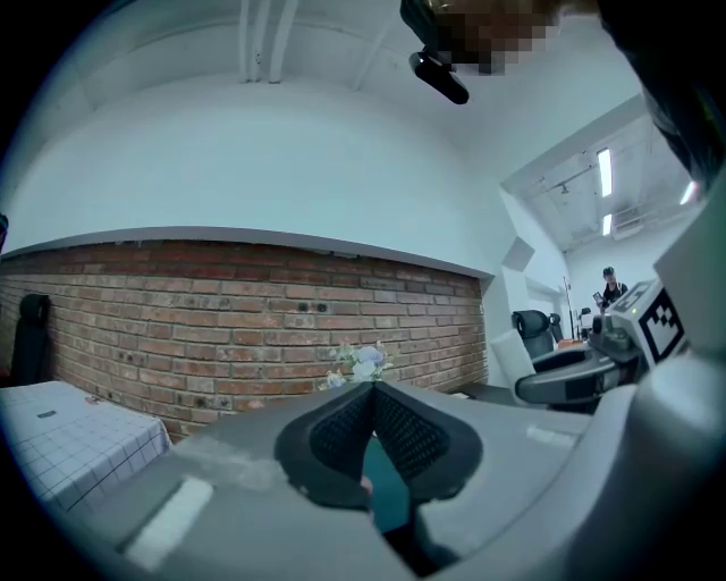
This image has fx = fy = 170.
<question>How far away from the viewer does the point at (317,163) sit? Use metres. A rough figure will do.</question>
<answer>The depth is 0.59m.</answer>
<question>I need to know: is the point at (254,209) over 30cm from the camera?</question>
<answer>yes</answer>
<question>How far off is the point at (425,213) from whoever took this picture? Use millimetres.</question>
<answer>Estimated at 770mm.</answer>
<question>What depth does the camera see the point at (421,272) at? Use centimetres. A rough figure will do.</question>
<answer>Maybe 85cm.</answer>
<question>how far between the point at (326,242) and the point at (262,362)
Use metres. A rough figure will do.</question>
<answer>I get 0.47m.</answer>
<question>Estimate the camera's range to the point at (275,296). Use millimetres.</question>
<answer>About 562mm.</answer>
